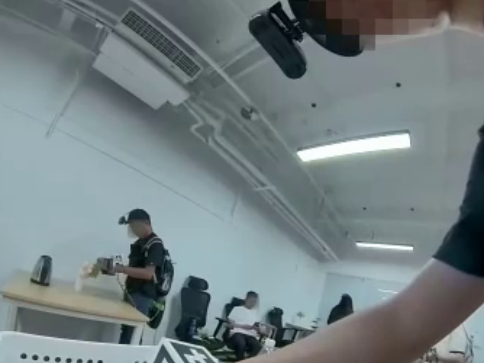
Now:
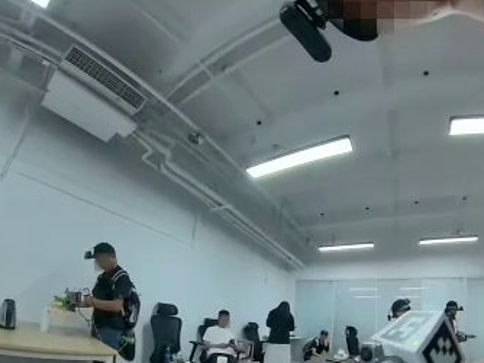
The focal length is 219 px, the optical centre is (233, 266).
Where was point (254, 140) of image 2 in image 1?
[307, 122]
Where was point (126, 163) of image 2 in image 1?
[174, 132]
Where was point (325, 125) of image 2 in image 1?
[384, 117]
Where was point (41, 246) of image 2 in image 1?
[82, 206]
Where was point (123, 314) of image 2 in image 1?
[156, 281]
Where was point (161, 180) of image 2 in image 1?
[206, 154]
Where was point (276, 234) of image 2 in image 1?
[314, 222]
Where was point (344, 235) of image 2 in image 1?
[383, 234]
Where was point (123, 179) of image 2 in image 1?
[169, 148]
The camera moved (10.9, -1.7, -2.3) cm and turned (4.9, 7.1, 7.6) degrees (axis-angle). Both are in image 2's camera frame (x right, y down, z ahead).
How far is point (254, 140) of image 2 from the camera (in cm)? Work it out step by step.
Same point in image 1: (307, 122)
Lens distortion: too large to triangulate
Estimated depth ≈ 303.1 cm
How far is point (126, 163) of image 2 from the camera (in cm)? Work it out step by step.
Same point in image 1: (174, 132)
Lens distortion: too large to triangulate
Estimated depth ≈ 257.6 cm
